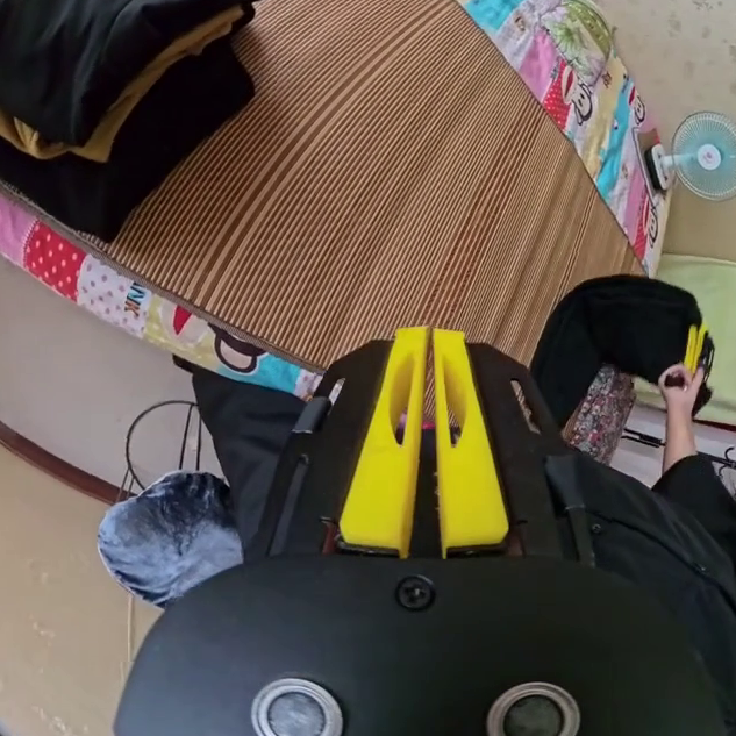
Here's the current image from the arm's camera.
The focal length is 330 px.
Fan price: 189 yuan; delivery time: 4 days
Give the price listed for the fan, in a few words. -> 189 yuan
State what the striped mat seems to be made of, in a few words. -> Thin bamboo strips
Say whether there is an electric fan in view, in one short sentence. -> Yes, there is a fan on the right.
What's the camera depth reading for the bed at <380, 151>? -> Depth: 56cm.
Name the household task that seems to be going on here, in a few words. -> Folding and stacking clothes
